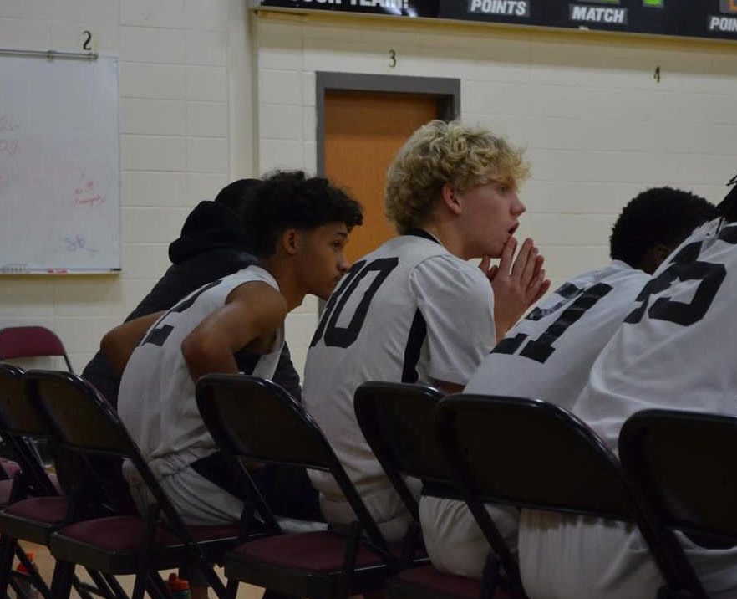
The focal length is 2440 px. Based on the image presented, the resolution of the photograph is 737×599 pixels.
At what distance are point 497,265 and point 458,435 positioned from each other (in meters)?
2.24

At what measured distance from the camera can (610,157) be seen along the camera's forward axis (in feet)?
48.0

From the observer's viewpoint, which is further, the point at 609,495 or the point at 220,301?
the point at 220,301

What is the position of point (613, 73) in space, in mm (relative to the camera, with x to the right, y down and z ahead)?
(1469, -1354, 14615)

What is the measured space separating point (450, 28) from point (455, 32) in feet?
0.13

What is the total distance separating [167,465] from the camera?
17.0ft

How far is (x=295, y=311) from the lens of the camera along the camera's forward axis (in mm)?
12991

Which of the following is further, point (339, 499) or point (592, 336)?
point (339, 499)

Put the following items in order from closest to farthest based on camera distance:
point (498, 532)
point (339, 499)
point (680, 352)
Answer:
point (680, 352), point (498, 532), point (339, 499)

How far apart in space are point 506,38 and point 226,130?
6.45 ft

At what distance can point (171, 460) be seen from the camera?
519 cm

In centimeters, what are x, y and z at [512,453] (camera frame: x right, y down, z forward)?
(19, 20, 322)

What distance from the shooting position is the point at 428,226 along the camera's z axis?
541cm

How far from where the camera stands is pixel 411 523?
4.19 meters

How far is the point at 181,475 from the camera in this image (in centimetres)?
515

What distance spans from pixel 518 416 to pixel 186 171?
9.78 m

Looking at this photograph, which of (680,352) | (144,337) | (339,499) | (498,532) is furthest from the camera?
(144,337)

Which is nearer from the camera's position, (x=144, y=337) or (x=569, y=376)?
(x=569, y=376)

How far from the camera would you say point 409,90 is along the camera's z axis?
13.6 metres

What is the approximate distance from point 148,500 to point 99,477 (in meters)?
0.23

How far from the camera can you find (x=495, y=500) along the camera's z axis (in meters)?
3.36

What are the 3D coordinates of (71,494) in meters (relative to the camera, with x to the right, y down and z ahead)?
(-0.65, 0.43, 5.36)

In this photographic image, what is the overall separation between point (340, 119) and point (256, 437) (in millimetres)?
9142
